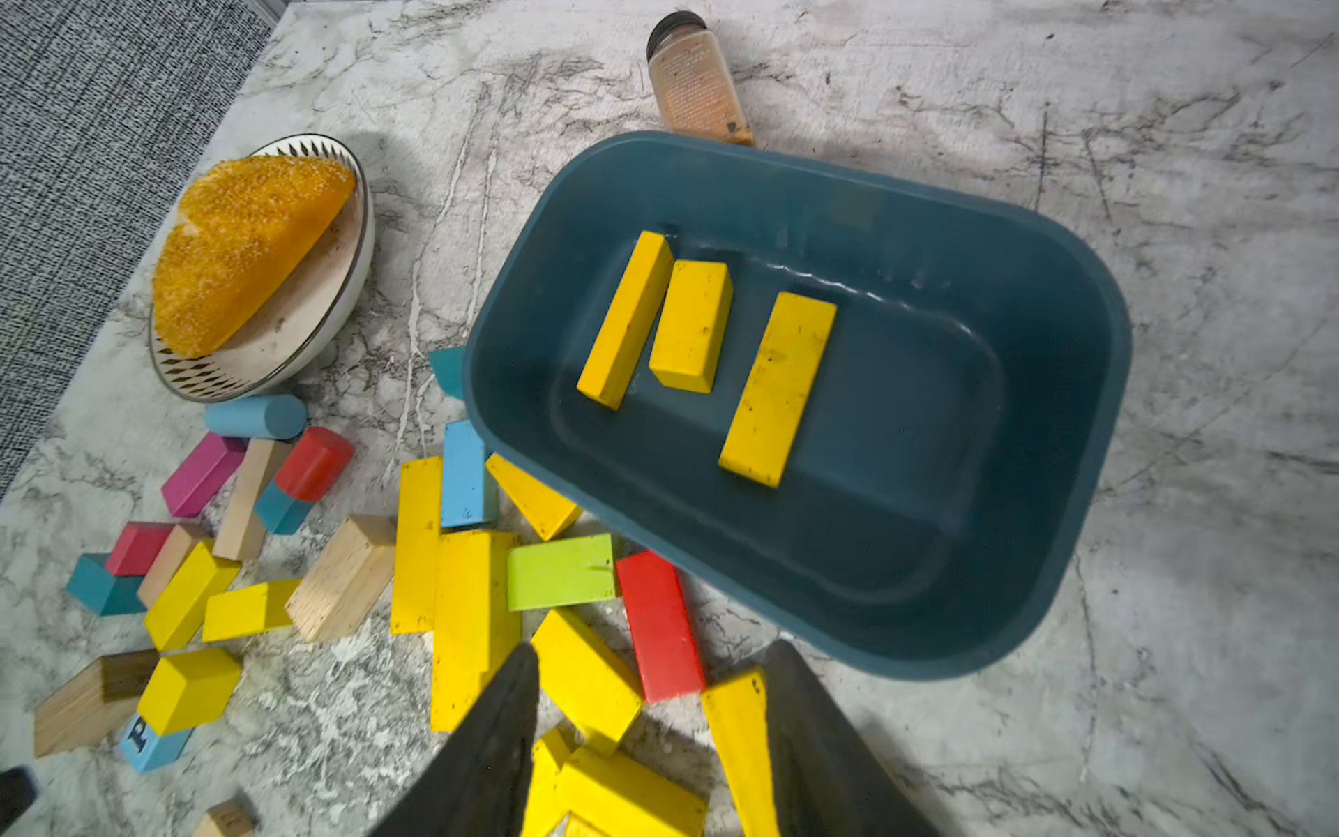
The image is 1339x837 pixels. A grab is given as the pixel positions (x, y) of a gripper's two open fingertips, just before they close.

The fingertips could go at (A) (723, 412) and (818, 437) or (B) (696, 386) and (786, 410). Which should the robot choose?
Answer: A

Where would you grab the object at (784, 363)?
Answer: [[740, 377], [826, 399]]

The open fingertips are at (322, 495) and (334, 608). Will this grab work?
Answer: No

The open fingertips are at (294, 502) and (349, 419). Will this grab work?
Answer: Yes

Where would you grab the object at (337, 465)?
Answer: [[325, 416], [337, 516]]

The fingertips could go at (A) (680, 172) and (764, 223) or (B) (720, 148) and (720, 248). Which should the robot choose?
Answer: B

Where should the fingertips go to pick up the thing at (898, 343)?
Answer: [[633, 591], [757, 418]]

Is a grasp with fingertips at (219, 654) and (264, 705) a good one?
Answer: No

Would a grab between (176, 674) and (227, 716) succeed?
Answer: Yes

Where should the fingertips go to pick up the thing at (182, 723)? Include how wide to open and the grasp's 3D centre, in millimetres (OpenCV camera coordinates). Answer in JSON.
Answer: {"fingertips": [[172, 760], [239, 618]], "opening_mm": 82, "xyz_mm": [-280, 166, 295]}

